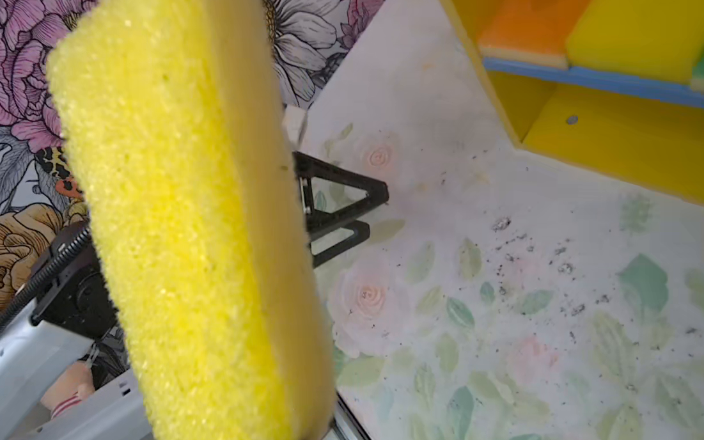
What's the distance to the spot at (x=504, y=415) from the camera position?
40.7 centimetres
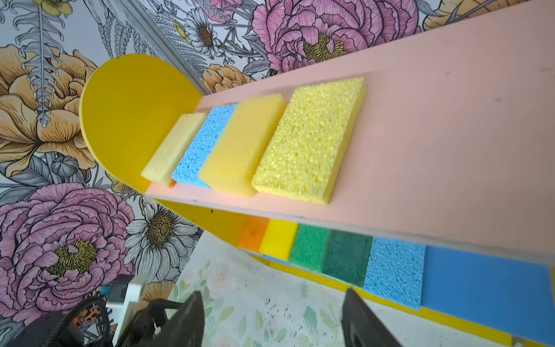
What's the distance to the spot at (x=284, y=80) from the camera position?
30.7 centimetres
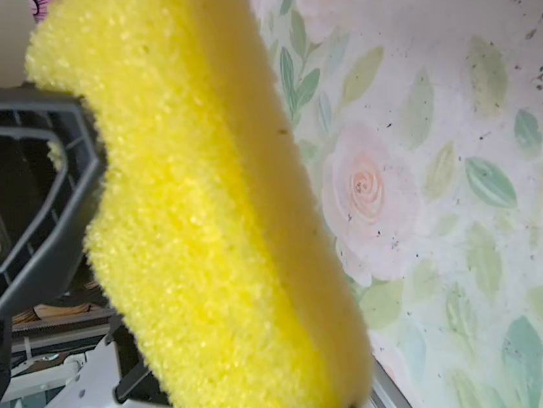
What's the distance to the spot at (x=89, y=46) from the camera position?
9.4 centimetres
